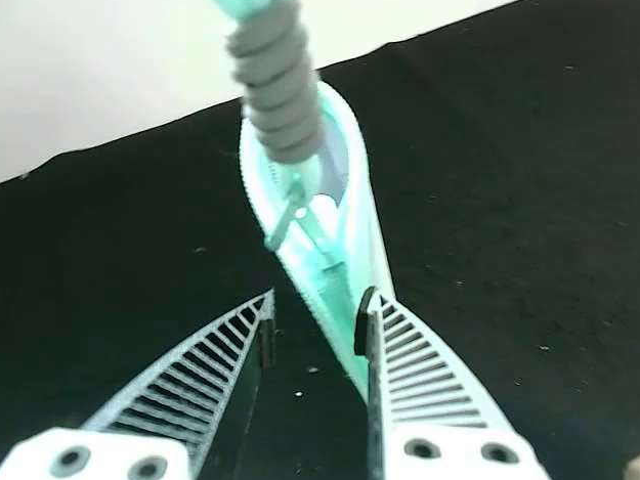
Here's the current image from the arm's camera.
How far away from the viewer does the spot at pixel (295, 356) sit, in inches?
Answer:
13.5 in from the camera.
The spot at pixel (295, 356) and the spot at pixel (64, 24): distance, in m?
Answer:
It comes to 0.374 m.
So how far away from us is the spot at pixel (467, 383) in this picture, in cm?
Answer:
Close to 9.2 cm.
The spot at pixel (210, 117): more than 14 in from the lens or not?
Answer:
yes
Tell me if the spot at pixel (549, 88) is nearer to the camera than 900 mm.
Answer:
yes
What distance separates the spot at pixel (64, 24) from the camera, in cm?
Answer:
The spot at pixel (64, 24) sits about 42.9 cm away.
